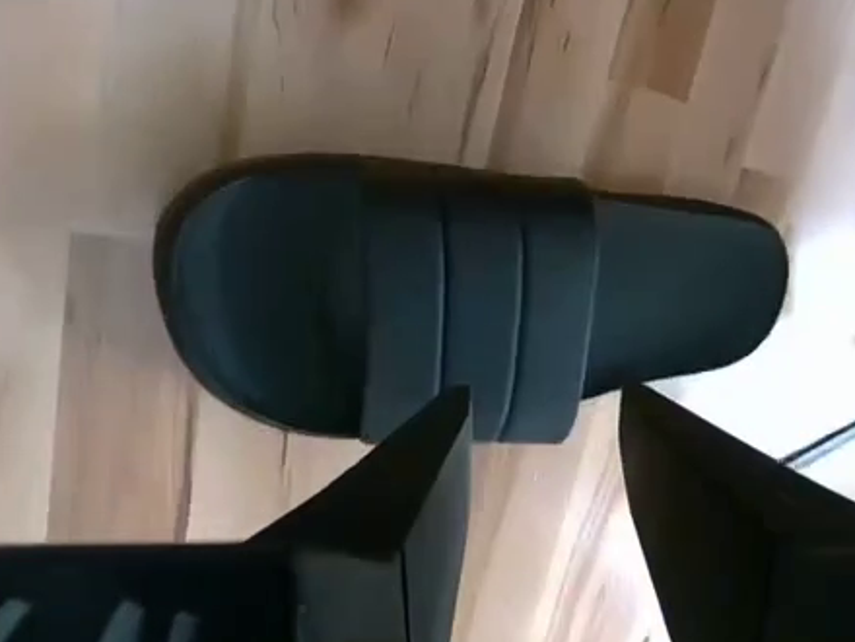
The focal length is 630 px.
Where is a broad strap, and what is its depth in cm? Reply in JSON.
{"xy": [480, 236], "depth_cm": 19.4}
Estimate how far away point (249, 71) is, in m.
0.198
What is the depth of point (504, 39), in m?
0.231
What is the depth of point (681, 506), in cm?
8.0
